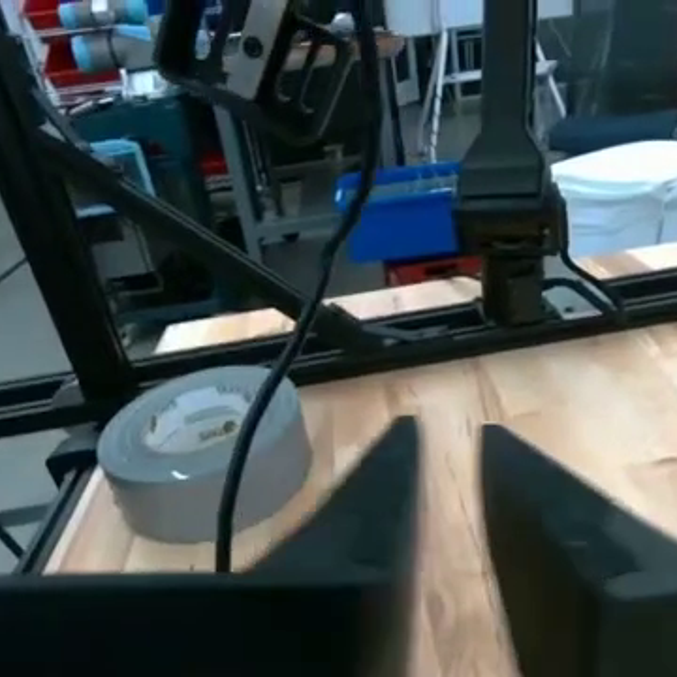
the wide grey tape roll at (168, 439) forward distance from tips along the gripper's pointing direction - 11 in.
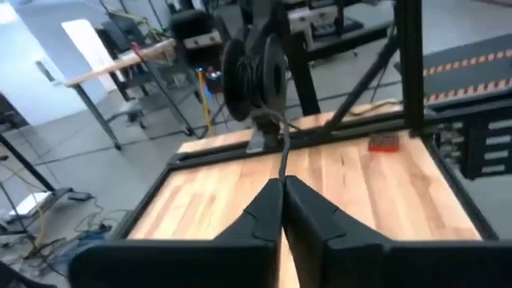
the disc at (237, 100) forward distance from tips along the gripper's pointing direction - 5 in.
